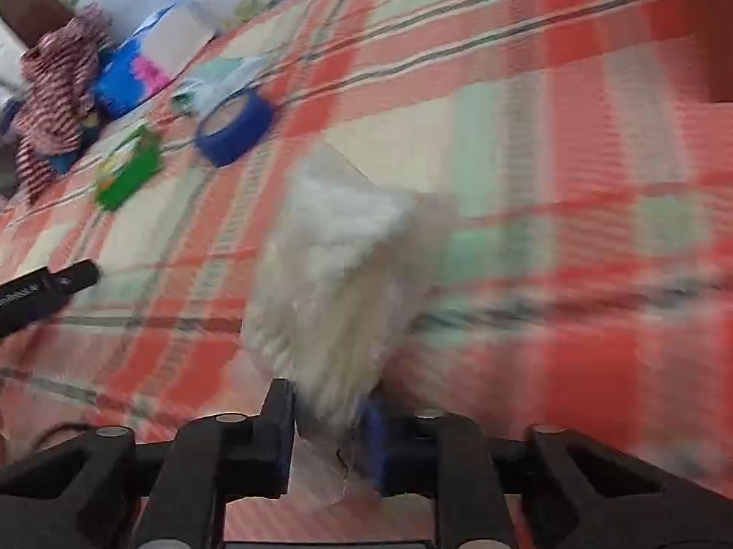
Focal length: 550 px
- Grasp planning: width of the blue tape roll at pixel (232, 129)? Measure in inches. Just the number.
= 2.0
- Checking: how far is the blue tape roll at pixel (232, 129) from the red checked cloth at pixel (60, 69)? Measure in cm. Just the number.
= 38.7
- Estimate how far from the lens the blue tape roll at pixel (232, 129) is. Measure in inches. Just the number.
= 12.6
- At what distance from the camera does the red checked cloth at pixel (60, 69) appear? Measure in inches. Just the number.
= 22.2
